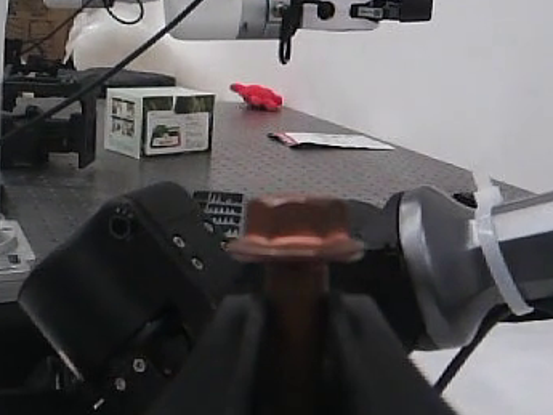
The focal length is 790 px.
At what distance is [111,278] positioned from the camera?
11.97 inches

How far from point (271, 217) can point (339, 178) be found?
3.431 ft

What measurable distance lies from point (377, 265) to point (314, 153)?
40.07 inches

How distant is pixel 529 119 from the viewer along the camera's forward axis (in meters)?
1.130

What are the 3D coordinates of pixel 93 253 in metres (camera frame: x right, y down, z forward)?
(-0.069, 0.017, 0.304)

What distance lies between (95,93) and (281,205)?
0.975 m

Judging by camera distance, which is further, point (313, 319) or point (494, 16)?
point (494, 16)

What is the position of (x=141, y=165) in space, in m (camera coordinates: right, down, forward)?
(-0.191, -0.060, 1.123)

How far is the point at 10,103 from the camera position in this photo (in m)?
1.077

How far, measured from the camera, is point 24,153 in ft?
3.427

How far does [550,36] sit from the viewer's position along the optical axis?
3.519ft

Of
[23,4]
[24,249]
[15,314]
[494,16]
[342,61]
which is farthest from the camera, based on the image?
[23,4]

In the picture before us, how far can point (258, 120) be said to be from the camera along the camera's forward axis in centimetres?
161.0

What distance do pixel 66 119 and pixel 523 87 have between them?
0.642m

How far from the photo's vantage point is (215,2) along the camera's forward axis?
79.6 centimetres

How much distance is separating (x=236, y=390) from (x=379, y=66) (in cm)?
142.7

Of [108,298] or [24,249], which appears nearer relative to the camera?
[108,298]

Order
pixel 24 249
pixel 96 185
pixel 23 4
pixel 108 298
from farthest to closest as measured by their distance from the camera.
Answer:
pixel 23 4, pixel 96 185, pixel 24 249, pixel 108 298

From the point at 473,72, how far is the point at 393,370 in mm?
1195

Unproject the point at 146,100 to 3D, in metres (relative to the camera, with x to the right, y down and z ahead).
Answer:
(-0.190, -0.157, 1.148)

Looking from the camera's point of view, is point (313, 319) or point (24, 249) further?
point (24, 249)

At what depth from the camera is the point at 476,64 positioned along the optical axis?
1217 mm

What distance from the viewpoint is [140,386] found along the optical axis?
308 mm
